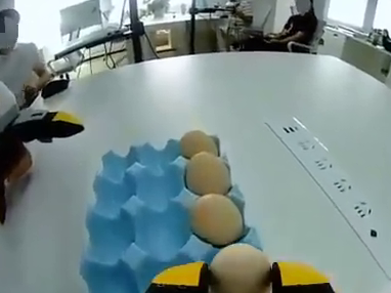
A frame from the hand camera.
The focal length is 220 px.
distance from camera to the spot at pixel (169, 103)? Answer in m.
0.402 m
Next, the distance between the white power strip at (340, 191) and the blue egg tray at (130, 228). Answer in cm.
23.3 cm
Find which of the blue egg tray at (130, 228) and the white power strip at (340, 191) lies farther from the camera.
The white power strip
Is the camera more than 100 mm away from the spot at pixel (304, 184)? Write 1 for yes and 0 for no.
1
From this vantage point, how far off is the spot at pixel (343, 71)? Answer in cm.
60.3 cm
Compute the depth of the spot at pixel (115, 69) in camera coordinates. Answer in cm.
62.3 cm
